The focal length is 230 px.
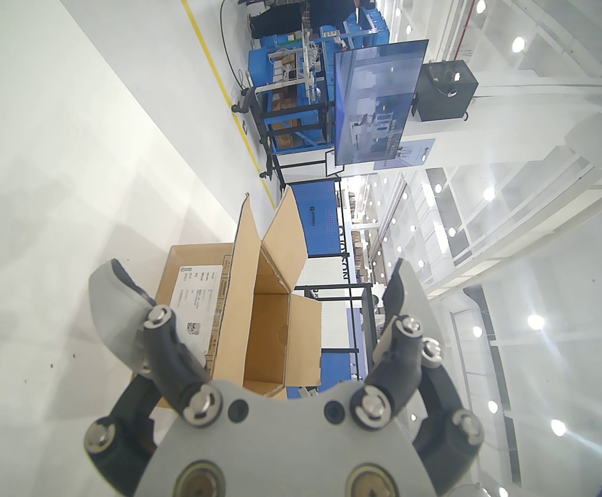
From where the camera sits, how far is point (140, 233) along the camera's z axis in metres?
0.32

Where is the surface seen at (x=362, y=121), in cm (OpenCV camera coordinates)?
(84.5, -148.3, 249.5)

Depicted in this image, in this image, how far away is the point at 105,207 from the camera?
27.1 centimetres

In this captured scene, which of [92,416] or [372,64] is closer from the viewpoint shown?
[92,416]

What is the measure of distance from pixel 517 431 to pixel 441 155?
17.255 feet

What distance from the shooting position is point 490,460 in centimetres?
380.5

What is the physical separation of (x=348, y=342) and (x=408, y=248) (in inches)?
158.06

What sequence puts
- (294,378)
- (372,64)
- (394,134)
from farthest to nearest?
1. (394,134)
2. (372,64)
3. (294,378)

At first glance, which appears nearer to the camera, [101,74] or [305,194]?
[101,74]

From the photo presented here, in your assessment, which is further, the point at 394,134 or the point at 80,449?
the point at 394,134

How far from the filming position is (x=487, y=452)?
3882mm

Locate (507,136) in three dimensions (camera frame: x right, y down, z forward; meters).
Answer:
(3.112, -1.643, 2.937)

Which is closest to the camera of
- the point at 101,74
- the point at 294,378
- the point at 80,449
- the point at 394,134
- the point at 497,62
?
the point at 80,449

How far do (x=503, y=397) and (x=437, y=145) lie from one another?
4.98 meters

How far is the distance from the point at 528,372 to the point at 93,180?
20.372 feet

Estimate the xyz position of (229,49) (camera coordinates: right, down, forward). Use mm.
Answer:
(-590, -2055, 2169)

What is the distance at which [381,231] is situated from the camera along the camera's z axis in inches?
238.16

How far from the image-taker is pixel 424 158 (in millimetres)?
3456

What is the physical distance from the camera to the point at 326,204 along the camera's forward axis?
12.703 feet

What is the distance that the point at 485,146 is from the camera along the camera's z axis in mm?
3120

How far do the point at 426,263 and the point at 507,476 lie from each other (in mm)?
4422

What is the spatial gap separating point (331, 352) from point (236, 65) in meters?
3.64

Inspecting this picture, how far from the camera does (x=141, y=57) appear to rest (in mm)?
1117
